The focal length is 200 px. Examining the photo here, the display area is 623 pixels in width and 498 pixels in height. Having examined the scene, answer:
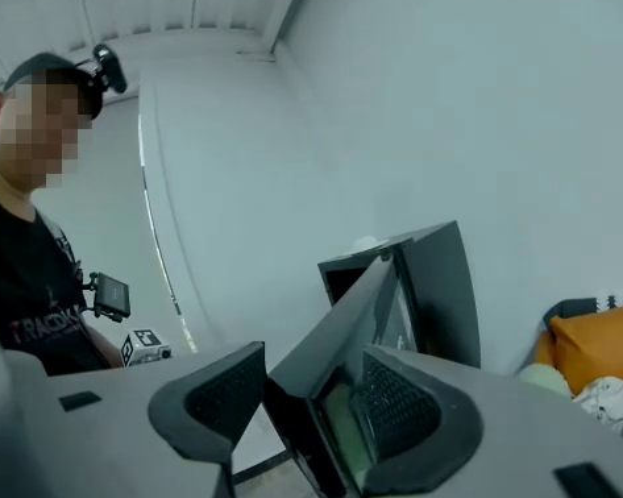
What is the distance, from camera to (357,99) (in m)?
0.914

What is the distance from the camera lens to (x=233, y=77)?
1.119m

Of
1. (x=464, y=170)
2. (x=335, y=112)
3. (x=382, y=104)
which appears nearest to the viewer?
(x=464, y=170)

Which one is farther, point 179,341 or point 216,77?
point 216,77

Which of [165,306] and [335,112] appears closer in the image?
[165,306]

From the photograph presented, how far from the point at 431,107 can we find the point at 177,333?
1.499 meters

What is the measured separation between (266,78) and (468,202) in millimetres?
1595

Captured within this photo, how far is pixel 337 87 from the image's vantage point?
98.5 cm

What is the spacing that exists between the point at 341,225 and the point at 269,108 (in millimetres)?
947

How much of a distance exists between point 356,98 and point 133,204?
51.68 inches

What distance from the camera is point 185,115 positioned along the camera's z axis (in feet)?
3.018

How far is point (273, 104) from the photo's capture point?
3.951ft

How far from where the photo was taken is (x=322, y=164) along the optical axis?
4.051ft

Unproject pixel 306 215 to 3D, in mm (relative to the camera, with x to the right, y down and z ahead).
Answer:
(-30, -193, 1129)

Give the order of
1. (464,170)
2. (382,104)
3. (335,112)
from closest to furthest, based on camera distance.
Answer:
(464,170)
(382,104)
(335,112)

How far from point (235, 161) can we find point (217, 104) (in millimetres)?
461

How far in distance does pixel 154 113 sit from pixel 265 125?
687 mm

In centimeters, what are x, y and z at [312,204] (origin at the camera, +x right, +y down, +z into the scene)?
(0.8, -26.2, 116.1)

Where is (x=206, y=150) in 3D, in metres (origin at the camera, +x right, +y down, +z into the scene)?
(-0.572, -0.538, 0.944)

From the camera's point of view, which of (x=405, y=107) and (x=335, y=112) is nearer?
(x=405, y=107)

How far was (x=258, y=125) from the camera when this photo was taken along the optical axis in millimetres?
1120

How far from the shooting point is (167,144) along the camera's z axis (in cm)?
85.5

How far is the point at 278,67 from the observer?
131.2 centimetres
